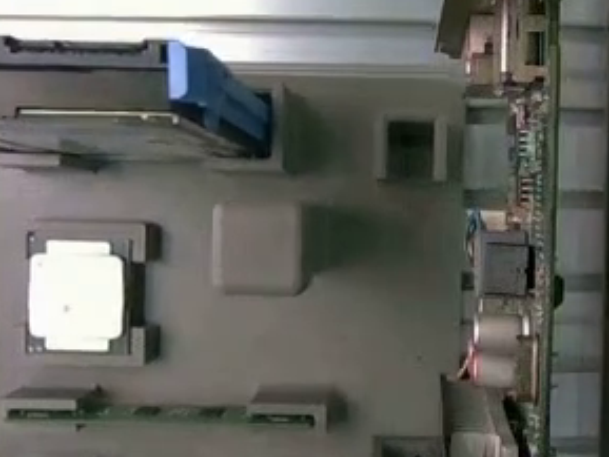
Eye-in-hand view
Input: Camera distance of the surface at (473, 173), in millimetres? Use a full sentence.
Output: The camera is separated from the surface at (473, 173) by 390 mm.
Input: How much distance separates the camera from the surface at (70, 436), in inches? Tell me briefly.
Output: The surface at (70, 436) sits 16.1 in from the camera.
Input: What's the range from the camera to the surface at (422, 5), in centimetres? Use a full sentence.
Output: In this image, the depth of the surface at (422, 5) is roughly 39.2 cm.
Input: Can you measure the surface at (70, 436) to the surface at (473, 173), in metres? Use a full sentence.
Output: The direct distance between the surface at (70, 436) and the surface at (473, 173) works out to 0.226 m.
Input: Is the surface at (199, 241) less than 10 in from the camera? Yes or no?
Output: No
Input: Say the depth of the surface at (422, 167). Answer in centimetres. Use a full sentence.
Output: From where the picture was taken, the surface at (422, 167) is about 37.5 cm away.
